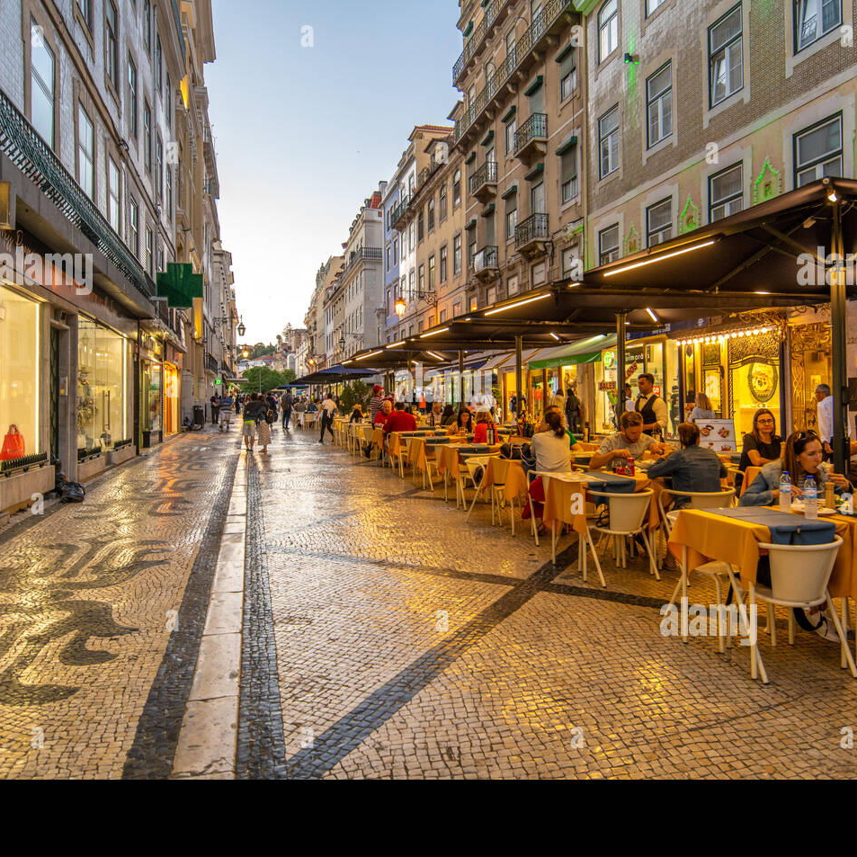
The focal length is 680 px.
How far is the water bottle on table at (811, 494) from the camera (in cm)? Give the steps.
Opposite edges: (808, 475), (811, 518)
Actual size ≈ 28.2 cm
Apparent size = √((811 - 808)² + (518 - 475)²) = 43 px
Distance = focal length · actual size / apparent size = 680 · 28.2 / 43 = 446.0 cm
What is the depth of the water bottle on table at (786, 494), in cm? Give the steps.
Opposite edges: (785, 471), (785, 512)
Actual size ≈ 28.8 cm
Apparent size = 512 - 471 = 41 px
Distance = focal length · actual size / apparent size = 680 · 28.8 / 41 = 477.7 cm
